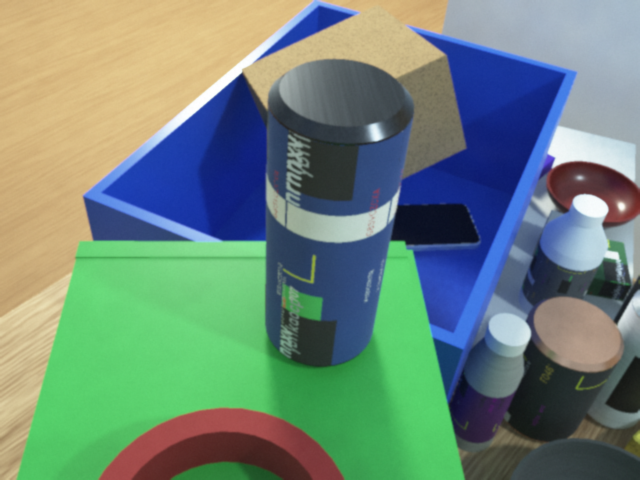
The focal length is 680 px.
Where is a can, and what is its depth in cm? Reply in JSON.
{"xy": [331, 204], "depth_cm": 24.6}
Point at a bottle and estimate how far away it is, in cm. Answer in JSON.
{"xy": [489, 382], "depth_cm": 50.5}
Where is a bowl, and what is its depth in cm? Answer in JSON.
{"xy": [597, 185], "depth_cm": 82.9}
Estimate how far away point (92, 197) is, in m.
0.514
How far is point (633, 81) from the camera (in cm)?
96.7
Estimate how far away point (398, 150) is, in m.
0.242
